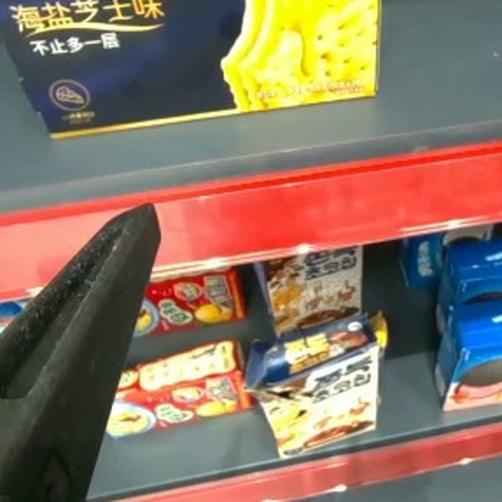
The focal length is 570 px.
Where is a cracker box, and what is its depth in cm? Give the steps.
Pixel: (167, 30)
Edges: (2, 36), (376, 36)
Size in the image = 376 - 2 = 374 px
Actual size ≈ 15.9 cm
Depth = focal length · actual size / size in the image = 570 · 15.9 / 374 = 24.2 cm
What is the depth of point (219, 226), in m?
0.267
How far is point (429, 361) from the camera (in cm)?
63.1
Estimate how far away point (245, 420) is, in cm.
58.9
